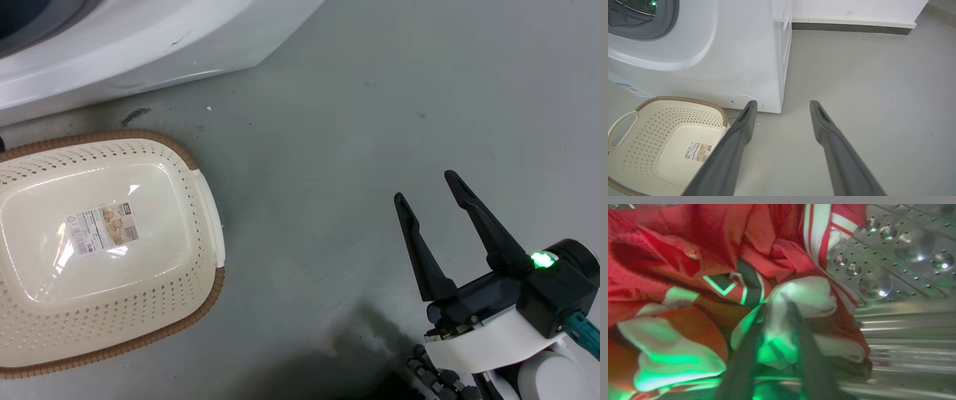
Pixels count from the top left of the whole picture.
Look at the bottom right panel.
<question>How far is it from the point at (928,290) over to the point at (926,263) in centimeters? Just the number.</question>
<answer>4.0</answer>
<question>Is the point at (928,239) in excess of 10 cm from the lens?</question>
<answer>yes</answer>
<question>At what distance from the camera does the point at (926,263) appear in centimeters? Just the number.</question>
<answer>19.1</answer>
